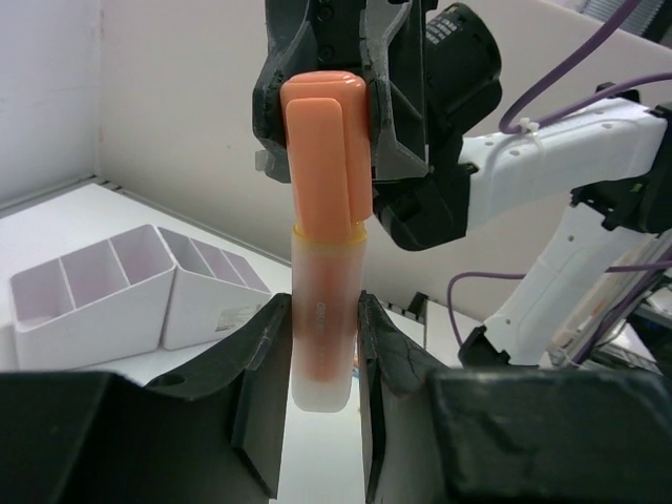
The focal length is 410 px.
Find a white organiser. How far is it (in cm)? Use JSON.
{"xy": [89, 307], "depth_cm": 41.6}
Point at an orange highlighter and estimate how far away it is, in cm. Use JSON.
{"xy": [326, 109], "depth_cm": 9.9}
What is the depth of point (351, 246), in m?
0.125
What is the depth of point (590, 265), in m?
0.421
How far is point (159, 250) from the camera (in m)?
0.482
